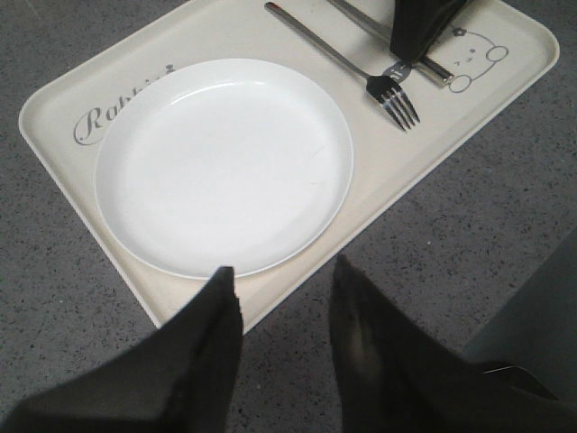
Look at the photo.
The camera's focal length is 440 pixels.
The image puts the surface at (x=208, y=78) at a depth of 364 millimeters.
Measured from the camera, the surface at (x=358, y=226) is 301 millimeters away.
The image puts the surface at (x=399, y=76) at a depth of 366 millimeters.
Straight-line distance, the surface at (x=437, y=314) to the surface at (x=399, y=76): 195 millimeters.
